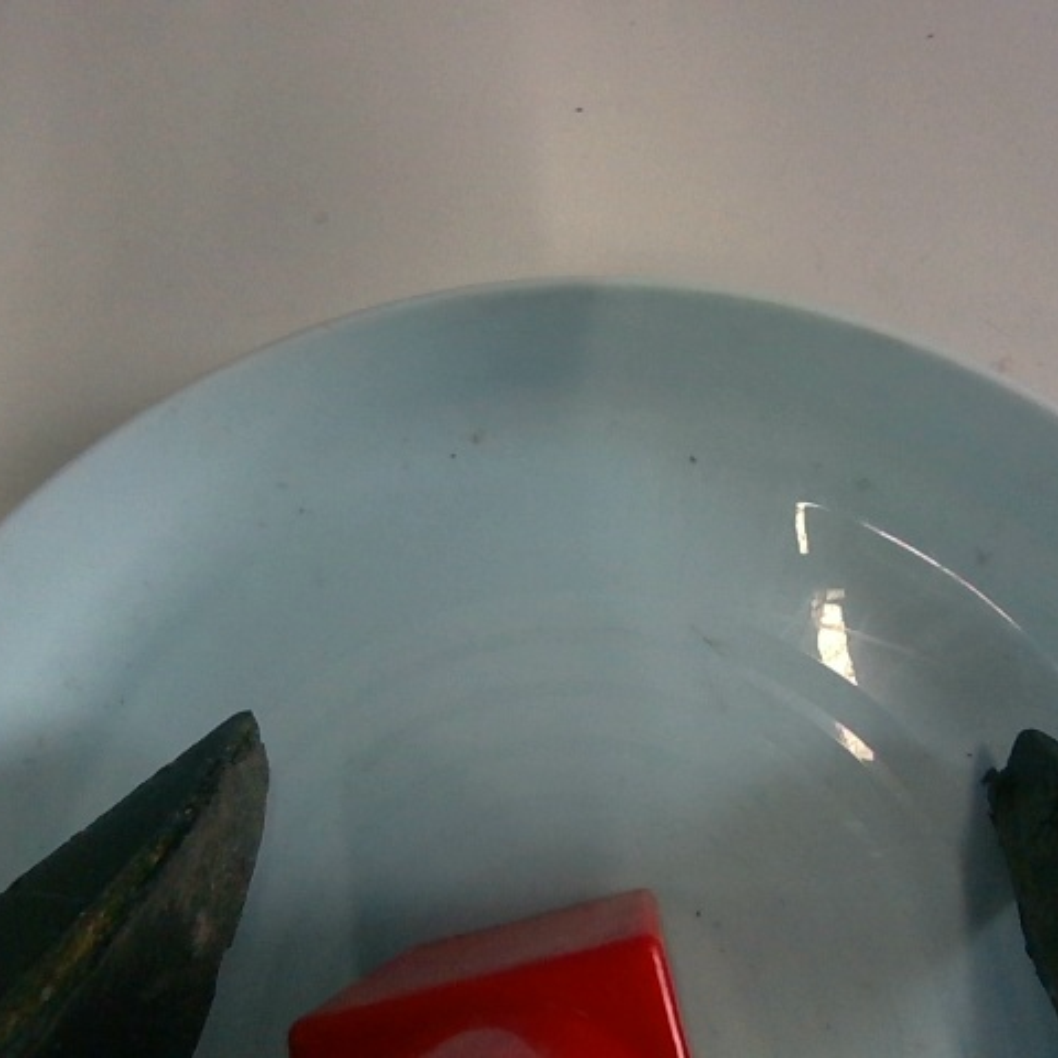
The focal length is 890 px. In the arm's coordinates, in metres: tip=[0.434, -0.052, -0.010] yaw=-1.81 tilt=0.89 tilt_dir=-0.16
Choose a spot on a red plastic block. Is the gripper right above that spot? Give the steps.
Red plastic block: pixel (494, 990)
Going straight down, the gripper lands at: (630, 756)
Offset right in the picture ≈ -0.012 m
Offset up in the picture ≈ -0.023 m
Picture right, in the arm's axes = (cos(yaw), sin(yaw)) = (cos(-1.81), sin(-1.81)) = (-0.237, -0.972)
Picture up, in the arm's axes = (-sin(yaw), cos(yaw)) = (0.972, -0.237)
Move = offset right × picture right + offset up × picture up = -0.012 × (-0.237, -0.972) + (-0.023) × (0.972, -0.237) = (-0.020, 0.017) m
Goal = tip + move = (0.434, -0.052) + (-0.020, 0.017) = (0.414, -0.035) m
Distance to move = √((-0.020)² + 0.017²) = 0.026 m
Lined up (within 0.02 m)? 0.026 ≥ 0.02, so no
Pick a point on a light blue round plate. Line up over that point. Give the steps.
Light blue round plate: pixel (558, 488)
Going straight down, the gripper lands at: (630, 756)
Offset right in the picture ≈ -0.009 m
Offset up in the picture ≈ 0.035 m
Picture right, in the arm's axes = (cos(yaw), sin(yaw)) = (cos(-1.81), sin(-1.81)) = (-0.237, -0.972)
Picture up, in the arm's axes = (-sin(yaw), cos(yaw)) = (0.972, -0.237)
Move = offset right × picture right + offset up × picture up = -0.009 × (-0.237, -0.972) + 0.035 × (0.972, -0.237) = (0.036, 0.000) m
Goal = tip + move = (0.434, -0.052) + (0.036, 0.000) = (0.470, -0.052) m
Distance to move = √(0.036² + 0.000²) = 0.036 m
Already lined up (within 0.02 m)? 0.036 ≥ 0.02, so no
